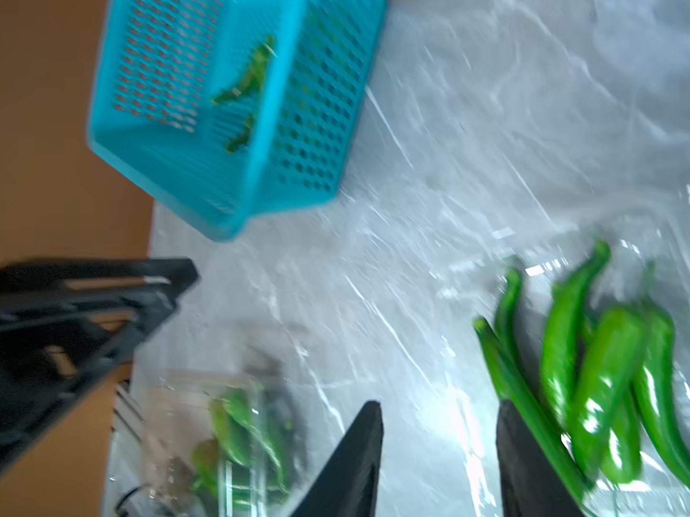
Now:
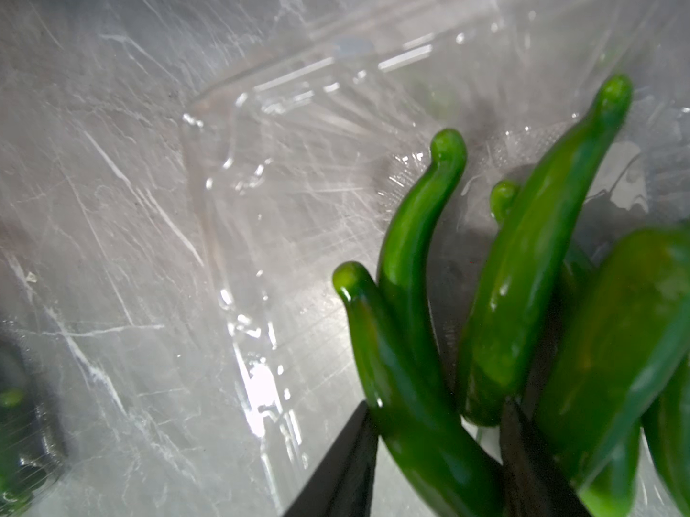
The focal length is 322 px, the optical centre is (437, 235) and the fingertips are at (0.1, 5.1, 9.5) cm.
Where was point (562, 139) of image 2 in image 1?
[578, 269]
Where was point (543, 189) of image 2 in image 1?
[568, 294]
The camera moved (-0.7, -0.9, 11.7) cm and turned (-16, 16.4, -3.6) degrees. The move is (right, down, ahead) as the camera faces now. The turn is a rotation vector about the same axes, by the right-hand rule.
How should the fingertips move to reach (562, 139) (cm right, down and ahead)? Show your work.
In image 1: (578, 269)
Lens distortion: small
Without the rotation = (578, 269) rotated by (16, -16.4, 3.6) degrees = (479, 184)
Shift in x = 479 − 562 = -83 px
Pixels from centre = 479 − 437 = 42 px
Depth = (focal length × move right − pixels from centre × move ahead) / shift = (322 × (-0.7) − 42 × 11.7) / (-83) = (-225.4 − 491.4) / (-83) = -716.8 / (-83) = 8.6 cm
Right of the camera ≈ 3.4 cm
Down from the camera ≈ -2.4 cm
From the fingertips = (right, down, depth) − fingertips = (3.4, -2.4, 8.6) − (0.1, 5.1, 9.5) = (3.3, -7.5, -0.9) cm
If I closed now, would that point be between the fingertips? no
